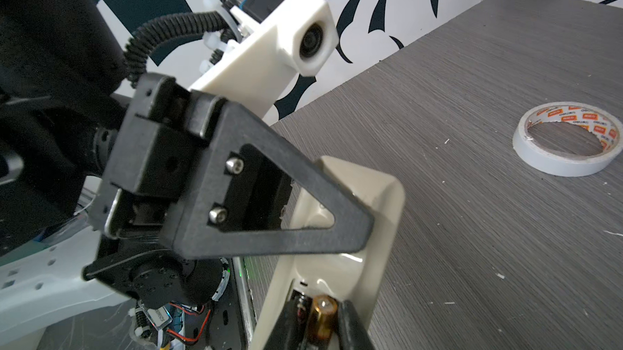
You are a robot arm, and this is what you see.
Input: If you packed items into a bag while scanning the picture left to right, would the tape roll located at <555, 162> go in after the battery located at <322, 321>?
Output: yes
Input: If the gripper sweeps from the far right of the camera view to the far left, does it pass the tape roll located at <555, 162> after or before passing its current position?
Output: before
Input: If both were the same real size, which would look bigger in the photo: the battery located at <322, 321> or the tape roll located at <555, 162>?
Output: the battery
